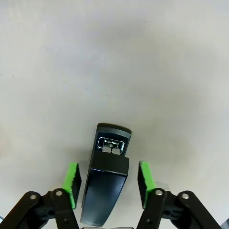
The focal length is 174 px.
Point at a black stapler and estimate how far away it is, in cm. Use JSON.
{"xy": [106, 189], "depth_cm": 12.6}
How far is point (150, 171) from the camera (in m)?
0.138
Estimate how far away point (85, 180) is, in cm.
19.2
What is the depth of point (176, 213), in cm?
10.0
